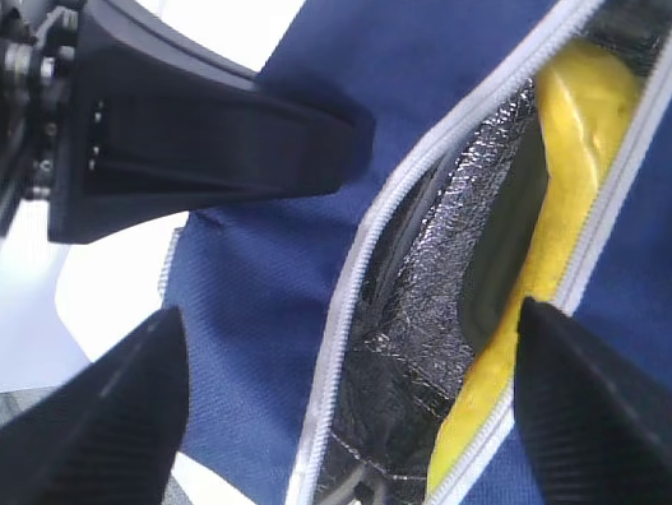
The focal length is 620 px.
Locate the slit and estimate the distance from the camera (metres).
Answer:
(352,432), 0.294 metres

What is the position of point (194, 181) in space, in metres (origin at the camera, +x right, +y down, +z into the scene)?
(-0.034, -0.017, 0.151)

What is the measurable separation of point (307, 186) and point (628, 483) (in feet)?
0.34

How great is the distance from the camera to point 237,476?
0.20 metres

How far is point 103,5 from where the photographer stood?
14.0 centimetres

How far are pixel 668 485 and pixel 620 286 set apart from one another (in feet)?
0.38

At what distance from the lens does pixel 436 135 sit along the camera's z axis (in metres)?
0.16

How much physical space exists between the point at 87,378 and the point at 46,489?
24 millimetres

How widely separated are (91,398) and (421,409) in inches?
10.31

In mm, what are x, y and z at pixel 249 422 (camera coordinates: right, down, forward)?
(-25, 50, 189)

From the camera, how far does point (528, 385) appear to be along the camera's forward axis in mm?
112

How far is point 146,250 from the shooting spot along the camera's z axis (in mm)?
587

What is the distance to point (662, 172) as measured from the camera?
6.36 inches

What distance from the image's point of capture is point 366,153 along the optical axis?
0.17 metres

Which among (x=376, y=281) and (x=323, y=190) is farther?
(x=376, y=281)

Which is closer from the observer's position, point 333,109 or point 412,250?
point 333,109

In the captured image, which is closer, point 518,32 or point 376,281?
point 518,32

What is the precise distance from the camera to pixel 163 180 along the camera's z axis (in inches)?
5.88
